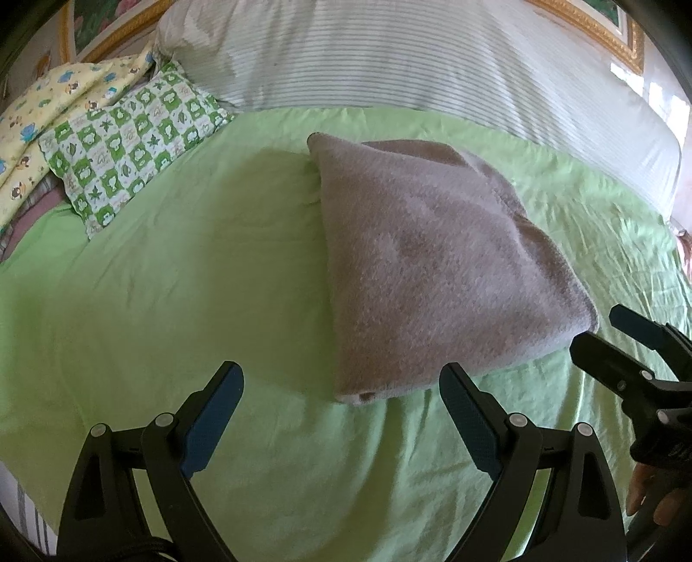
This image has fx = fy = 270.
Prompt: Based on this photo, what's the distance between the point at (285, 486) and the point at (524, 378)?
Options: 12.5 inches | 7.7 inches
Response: 7.7 inches

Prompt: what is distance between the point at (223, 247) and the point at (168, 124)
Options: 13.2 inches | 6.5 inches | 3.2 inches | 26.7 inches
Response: 13.2 inches

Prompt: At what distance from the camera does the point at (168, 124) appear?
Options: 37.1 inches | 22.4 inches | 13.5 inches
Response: 13.5 inches

